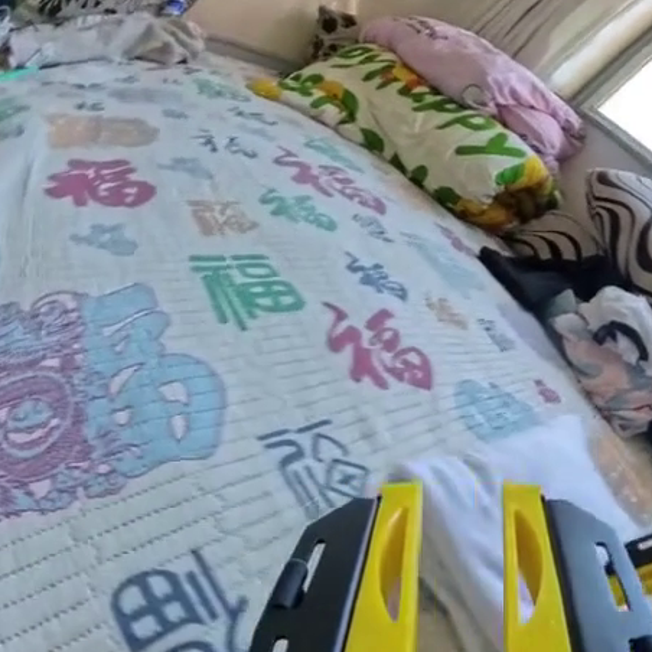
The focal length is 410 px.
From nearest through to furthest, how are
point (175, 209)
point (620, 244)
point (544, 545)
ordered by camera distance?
point (544, 545) → point (175, 209) → point (620, 244)

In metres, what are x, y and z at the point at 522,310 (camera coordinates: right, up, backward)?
(0.374, 0.046, -0.740)

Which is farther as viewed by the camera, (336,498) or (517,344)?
(517,344)

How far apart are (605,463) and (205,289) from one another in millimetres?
534

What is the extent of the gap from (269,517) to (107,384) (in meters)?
0.13

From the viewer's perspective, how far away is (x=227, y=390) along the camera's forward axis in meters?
0.28

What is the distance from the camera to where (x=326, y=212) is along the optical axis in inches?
23.60

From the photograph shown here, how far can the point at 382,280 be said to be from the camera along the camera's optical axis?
511 millimetres

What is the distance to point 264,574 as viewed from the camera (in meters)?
0.19

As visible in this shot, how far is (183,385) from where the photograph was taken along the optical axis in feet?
0.89

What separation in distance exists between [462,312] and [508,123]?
36.37 inches

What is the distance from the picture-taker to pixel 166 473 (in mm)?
218

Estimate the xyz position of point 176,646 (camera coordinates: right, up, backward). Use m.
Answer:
(-0.082, -0.135, -0.147)

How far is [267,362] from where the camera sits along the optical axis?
1.055ft

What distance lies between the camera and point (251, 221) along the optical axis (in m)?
0.49

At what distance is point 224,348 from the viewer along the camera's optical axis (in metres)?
0.32

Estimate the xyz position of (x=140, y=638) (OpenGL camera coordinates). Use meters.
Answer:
(-0.099, -0.128, -0.145)

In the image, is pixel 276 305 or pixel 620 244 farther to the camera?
pixel 620 244

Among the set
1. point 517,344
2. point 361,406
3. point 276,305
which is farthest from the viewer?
point 517,344

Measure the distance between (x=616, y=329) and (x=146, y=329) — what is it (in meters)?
0.73

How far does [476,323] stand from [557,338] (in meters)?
0.28

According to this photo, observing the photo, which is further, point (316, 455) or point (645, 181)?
point (645, 181)

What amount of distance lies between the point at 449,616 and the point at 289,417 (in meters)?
0.18
